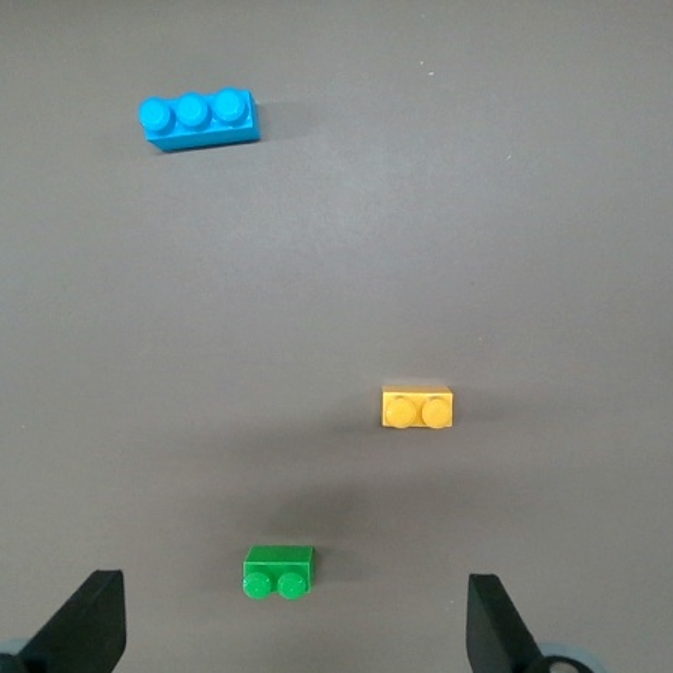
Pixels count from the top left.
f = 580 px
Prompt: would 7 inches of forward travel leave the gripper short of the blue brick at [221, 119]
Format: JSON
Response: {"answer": true}

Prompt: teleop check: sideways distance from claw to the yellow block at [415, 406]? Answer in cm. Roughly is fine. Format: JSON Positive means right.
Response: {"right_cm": 8}

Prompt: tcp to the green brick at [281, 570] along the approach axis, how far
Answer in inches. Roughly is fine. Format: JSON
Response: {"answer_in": 14}

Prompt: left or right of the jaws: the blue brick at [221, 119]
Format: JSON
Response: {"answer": "left"}

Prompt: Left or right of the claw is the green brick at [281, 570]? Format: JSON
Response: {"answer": "left"}

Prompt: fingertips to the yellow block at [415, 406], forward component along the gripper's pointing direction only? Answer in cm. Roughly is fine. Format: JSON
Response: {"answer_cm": 35}

